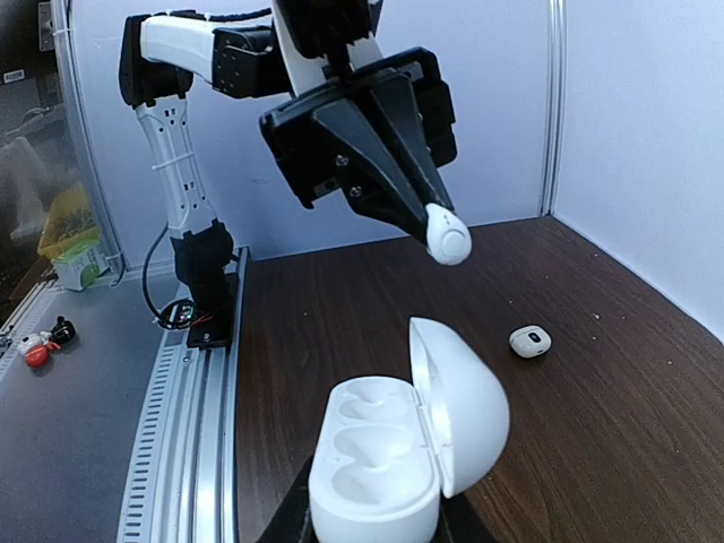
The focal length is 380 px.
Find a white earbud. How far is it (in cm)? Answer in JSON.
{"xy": [448, 236], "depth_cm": 13.8}
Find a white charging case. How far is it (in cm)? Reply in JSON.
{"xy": [398, 444], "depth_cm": 7.6}
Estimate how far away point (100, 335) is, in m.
0.542
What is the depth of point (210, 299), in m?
0.561
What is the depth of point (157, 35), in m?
0.329
